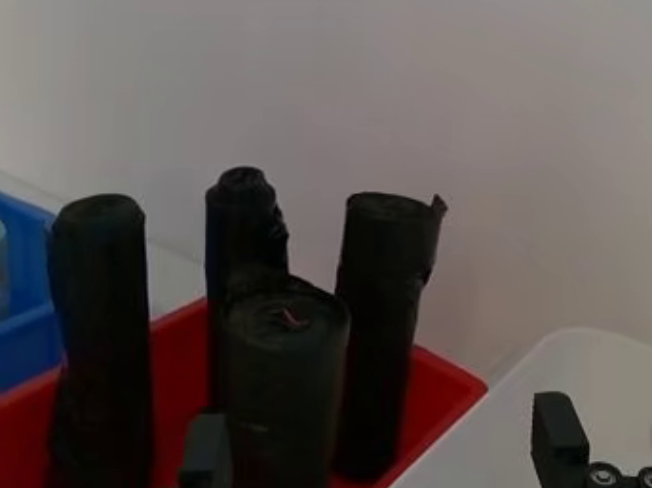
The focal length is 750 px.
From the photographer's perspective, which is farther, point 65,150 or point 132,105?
point 65,150

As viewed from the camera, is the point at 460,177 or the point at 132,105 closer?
the point at 460,177

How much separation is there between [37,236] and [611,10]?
0.402 m

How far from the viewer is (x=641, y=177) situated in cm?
41.0

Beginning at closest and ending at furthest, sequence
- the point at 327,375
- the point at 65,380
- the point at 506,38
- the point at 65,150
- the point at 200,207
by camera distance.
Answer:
the point at 327,375
the point at 65,380
the point at 506,38
the point at 200,207
the point at 65,150

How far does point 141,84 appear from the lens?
2.001 ft

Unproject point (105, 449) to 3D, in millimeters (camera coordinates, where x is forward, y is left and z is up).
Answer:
(370, 105, -98)

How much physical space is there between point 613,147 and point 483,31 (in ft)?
0.333

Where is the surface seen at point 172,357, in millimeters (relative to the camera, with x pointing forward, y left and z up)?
(437, 87, -64)

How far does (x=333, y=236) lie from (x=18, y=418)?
10.02 inches

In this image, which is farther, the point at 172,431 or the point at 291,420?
the point at 172,431

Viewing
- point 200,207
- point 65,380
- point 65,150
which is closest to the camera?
point 65,380

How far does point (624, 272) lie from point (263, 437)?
0.260 metres

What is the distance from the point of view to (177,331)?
437mm

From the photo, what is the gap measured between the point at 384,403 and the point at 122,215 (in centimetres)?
16.9

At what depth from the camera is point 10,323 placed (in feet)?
1.375

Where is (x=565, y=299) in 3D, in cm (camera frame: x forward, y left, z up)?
(46.2, -14.9, -3.4)

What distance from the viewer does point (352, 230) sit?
0.367 m

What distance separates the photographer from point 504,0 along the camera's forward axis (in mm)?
420

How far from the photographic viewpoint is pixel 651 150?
0.403 m

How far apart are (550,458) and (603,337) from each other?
0.783ft

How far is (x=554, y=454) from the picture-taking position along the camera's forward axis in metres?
0.150

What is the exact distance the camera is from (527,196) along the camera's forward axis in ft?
1.488
